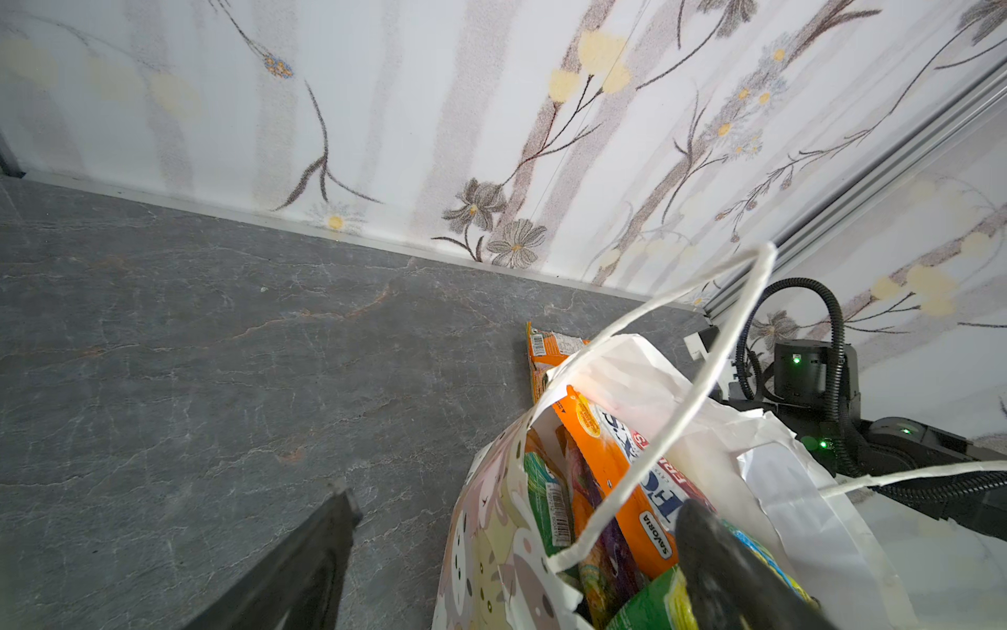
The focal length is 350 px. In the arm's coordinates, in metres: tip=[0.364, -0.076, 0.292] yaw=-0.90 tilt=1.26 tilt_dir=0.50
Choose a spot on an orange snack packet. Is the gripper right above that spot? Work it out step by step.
Orange snack packet: at (610, 442)
Spot straight below the gripper: (352, 616)
Error right in the picture ~ 0.115 m
Error up in the picture ~ 0.072 m
Picture right, in the arm's axes = (cos(yaw), sin(yaw)) = (cos(-0.90), sin(-0.90)) = (0.622, -0.783)
Picture up, in the arm's axes = (-sin(yaw), cos(yaw)) = (0.783, 0.622)
Move = error right * picture right + error up * picture up = 0.115 * (0.622, -0.783) + 0.072 * (0.783, 0.622) = (0.128, -0.045) m
Goal = tip + move = (0.364, -0.076) + (0.128, -0.045) = (0.492, -0.121) m
Distance to move = sqrt(0.128**2 + (-0.045)**2) = 0.136 m
Lined up (within 0.02 m)? 0.136 >= 0.02, so no
